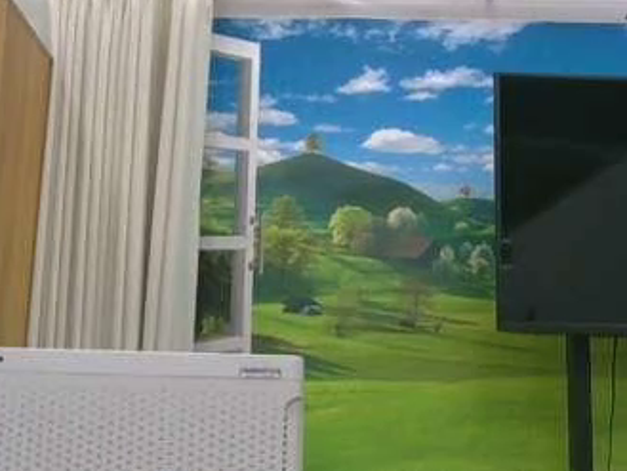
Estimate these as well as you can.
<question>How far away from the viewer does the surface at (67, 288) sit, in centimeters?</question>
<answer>166.1 cm</answer>
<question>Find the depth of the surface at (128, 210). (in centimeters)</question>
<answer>171.0 cm</answer>
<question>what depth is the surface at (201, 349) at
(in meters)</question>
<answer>1.783 m</answer>
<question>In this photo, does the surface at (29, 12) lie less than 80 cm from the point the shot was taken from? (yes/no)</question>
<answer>no</answer>
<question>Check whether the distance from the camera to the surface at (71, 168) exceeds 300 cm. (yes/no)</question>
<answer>no</answer>
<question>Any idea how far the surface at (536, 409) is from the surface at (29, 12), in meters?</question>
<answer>1.606 m</answer>
